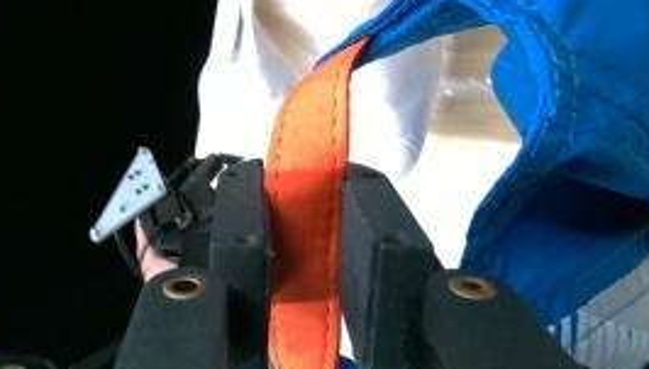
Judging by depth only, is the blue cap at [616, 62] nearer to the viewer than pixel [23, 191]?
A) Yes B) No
A
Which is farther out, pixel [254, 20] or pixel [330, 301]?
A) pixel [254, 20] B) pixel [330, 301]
A
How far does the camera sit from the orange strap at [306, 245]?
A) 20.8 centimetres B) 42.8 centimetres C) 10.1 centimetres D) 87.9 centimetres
C
